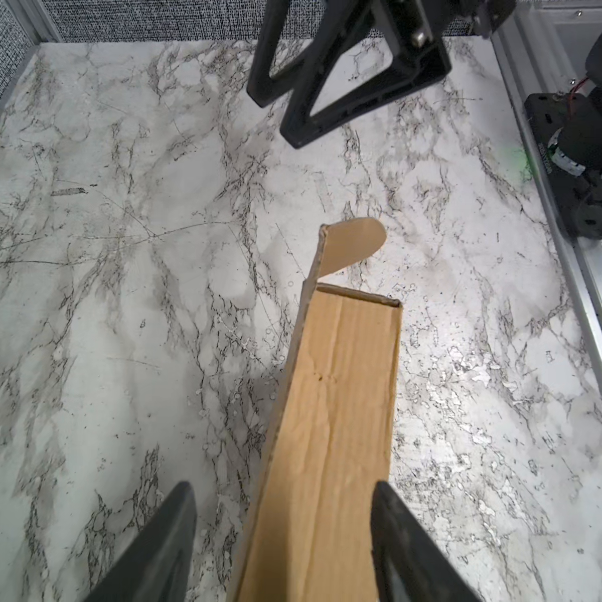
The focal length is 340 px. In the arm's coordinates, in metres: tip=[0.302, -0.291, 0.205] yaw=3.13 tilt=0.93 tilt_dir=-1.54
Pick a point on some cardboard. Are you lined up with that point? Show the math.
Cardboard: at (306, 538)
Where the gripper would land if lowered straight down: (281, 494)
Gap right in the image ≈ 0.009 m
Gap up in the image ≈ -0.013 m
Image right, in the arm's axes = (cos(yaw), sin(yaw)) = (cos(3.13), sin(3.13)) = (-1.000, 0.012)
Image up, in the arm's axes = (-sin(yaw), cos(yaw)) = (-0.012, -1.000)
Move = gap right · image right + gap up · image up = 0.009 · (-1.000, 0.012) + (-0.013) · (-0.012, -1.000) = (-0.009, 0.013) m
Goal = tip + move = (0.302, -0.291) + (-0.009, 0.013) = (0.293, -0.278) m
Distance to move = √((-0.009)² + 0.013²) = 0.016 m
Lined up (within 0.02 m)? 0.016 < 0.02, so yes
